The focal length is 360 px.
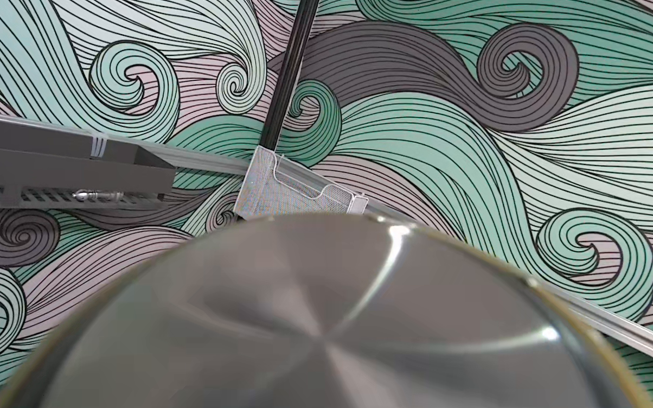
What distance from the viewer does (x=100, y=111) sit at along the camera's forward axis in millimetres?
558

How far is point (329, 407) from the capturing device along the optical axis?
0.084 meters

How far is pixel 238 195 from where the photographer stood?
883 mm

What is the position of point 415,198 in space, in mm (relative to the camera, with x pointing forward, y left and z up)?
(703, -168, 9)

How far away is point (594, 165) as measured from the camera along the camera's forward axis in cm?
55.8

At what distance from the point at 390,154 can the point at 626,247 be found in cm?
39.3

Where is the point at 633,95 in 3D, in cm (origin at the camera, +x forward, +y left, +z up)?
(53.1, -44.0, 14.6)

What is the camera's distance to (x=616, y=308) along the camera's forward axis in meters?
0.549

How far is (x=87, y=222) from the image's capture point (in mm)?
618

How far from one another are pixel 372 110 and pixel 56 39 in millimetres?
529

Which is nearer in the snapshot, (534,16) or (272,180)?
(534,16)

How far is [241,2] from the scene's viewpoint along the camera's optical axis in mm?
685

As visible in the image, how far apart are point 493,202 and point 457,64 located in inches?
9.39

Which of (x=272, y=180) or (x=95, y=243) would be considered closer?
(x=95, y=243)

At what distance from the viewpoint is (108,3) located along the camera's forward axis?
1.677 ft

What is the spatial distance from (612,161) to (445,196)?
244mm

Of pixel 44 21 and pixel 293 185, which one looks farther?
pixel 293 185

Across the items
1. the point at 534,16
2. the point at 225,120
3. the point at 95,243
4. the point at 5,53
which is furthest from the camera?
the point at 225,120

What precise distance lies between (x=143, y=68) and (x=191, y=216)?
31.2 centimetres

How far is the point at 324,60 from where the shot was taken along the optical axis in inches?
31.57

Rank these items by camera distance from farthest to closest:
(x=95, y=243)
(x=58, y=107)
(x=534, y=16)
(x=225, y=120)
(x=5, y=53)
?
(x=225, y=120) → (x=95, y=243) → (x=534, y=16) → (x=58, y=107) → (x=5, y=53)

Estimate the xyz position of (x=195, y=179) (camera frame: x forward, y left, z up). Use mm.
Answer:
(765, 279, 49)

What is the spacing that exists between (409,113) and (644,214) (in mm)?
385
